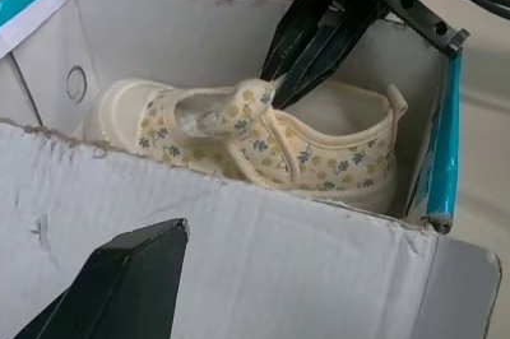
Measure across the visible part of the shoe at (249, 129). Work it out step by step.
True size ≈ 13.3 cm
Endpoints: (93, 108), (392, 150)
Size in the image = √((392 − 93)² + (150 − 108)²) = 302 px
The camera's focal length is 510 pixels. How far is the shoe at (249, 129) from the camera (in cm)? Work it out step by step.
Depth = focal length × true size ÷ size in the image = 510 × 13.3 ÷ 302 = 22.5 cm
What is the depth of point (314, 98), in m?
0.243
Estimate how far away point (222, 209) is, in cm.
14.1
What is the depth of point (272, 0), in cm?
22.4
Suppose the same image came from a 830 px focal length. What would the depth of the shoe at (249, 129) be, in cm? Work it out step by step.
Depth = focal length × true size ÷ size in the image = 830 × 13.3 ÷ 302 = 36.6 cm
